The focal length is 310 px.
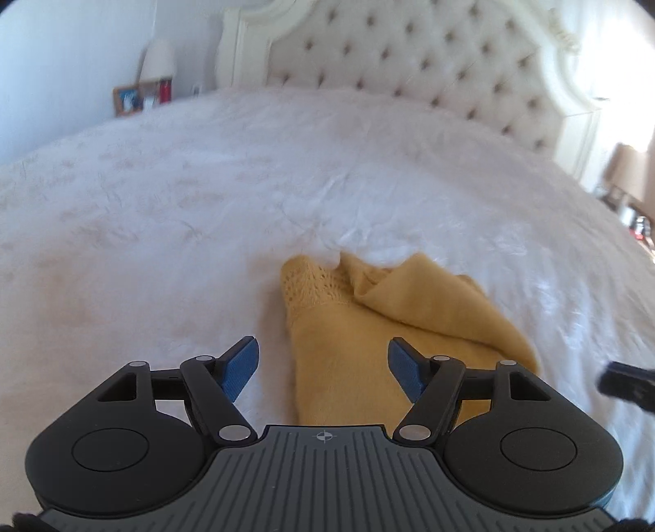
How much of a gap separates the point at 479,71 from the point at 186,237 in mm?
1161

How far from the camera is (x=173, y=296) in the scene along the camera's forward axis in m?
0.241

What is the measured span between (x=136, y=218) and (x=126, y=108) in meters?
1.336

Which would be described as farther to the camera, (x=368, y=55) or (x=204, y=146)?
(x=368, y=55)

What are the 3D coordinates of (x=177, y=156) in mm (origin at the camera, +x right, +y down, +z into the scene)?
(-274, -220, 495)

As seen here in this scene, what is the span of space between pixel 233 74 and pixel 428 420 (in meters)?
1.463

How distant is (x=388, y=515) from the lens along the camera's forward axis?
37 mm

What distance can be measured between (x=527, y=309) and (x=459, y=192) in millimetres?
327

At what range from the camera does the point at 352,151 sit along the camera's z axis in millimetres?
633

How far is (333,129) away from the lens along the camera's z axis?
0.744 meters

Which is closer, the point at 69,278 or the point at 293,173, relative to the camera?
the point at 69,278

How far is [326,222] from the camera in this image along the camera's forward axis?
37.5 cm

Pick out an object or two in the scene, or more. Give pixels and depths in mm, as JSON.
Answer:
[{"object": "tufted cream headboard", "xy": [409, 53], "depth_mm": 890}]

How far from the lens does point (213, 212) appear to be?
35.1 cm

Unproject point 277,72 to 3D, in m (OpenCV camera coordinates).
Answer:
(-0.192, -0.841, 1.061)

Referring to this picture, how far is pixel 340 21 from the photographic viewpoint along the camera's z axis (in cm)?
87.9

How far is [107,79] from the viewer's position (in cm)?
98.1
